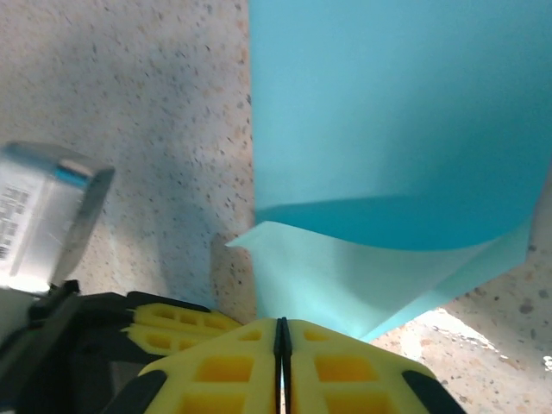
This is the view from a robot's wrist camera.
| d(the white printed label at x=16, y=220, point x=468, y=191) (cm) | 13 |
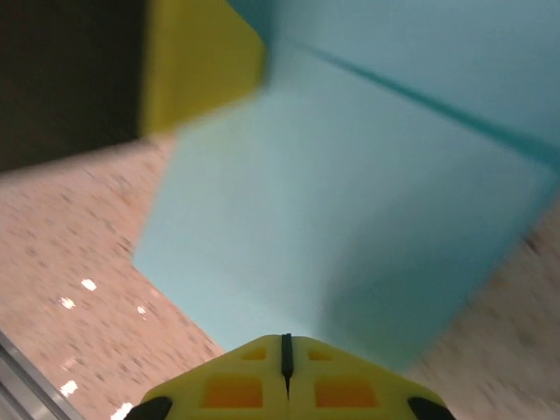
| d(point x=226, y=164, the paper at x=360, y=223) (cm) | 4 |
